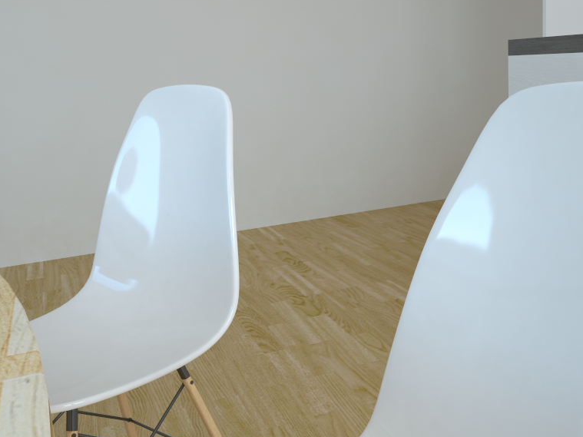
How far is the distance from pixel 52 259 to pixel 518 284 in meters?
3.33

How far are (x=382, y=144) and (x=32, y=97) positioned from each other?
1964mm

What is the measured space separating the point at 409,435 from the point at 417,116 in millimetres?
3592

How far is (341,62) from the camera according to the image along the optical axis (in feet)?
12.9

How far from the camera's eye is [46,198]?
3.55m

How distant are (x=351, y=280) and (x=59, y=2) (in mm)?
1988

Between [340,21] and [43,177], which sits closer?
[43,177]

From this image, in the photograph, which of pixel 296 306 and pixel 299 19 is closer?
pixel 296 306

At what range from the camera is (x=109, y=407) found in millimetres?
1985

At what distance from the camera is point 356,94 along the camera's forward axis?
399 cm

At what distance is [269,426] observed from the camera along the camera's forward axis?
1800 millimetres

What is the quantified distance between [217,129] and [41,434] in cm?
88

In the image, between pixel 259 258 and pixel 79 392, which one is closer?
pixel 79 392

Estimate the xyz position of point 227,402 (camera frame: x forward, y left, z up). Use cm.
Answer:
(195, 18, -52)

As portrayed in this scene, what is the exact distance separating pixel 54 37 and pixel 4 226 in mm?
978

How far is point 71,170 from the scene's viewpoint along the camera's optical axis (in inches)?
140

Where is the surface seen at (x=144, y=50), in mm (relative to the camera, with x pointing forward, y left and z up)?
(3562, 760, 874)

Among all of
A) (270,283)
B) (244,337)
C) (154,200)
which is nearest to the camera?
(154,200)

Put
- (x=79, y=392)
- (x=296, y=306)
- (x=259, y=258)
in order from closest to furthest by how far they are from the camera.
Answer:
(x=79, y=392) < (x=296, y=306) < (x=259, y=258)

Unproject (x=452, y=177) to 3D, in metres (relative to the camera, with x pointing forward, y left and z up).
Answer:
(4.32, -1.03, 0.26)

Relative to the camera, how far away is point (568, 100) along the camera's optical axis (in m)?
0.57

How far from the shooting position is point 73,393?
1044 millimetres

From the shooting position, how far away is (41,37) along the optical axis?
3.40m
